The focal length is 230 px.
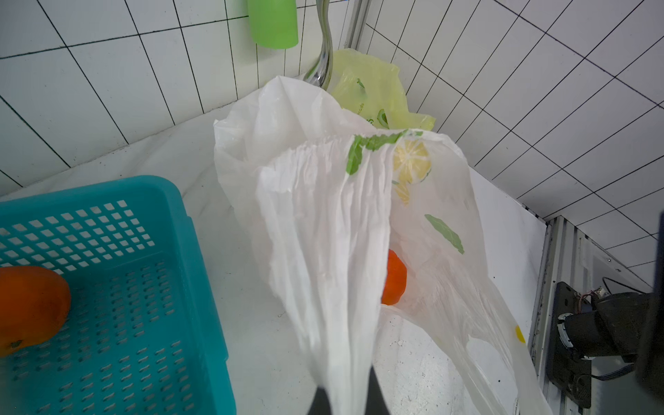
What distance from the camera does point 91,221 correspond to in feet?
0.783

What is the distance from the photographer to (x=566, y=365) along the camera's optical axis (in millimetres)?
381

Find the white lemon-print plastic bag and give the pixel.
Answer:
[323,216]

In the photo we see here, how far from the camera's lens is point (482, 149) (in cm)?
61.2

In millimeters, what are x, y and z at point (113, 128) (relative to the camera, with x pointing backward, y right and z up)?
(-359, -356, 116)

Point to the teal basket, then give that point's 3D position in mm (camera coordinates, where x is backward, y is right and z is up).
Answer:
(172,222), at (-231, -170, -13)

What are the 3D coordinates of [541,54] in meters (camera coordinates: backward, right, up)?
(-0.450, 0.383, 0.280)

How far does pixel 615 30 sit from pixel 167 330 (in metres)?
0.776

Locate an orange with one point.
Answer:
(393, 278)

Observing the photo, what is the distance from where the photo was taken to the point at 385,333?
13.28 inches

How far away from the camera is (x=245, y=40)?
433 mm

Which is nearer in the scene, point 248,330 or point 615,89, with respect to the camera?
point 248,330

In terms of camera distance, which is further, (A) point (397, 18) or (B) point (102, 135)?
(A) point (397, 18)

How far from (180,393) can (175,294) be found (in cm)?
10.0

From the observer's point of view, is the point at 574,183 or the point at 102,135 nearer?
the point at 102,135

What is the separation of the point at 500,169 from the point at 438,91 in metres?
0.250

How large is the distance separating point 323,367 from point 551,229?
28.28 inches

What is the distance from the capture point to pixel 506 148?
577 millimetres

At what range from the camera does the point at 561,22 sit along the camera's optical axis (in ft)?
1.356

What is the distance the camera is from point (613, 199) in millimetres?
504
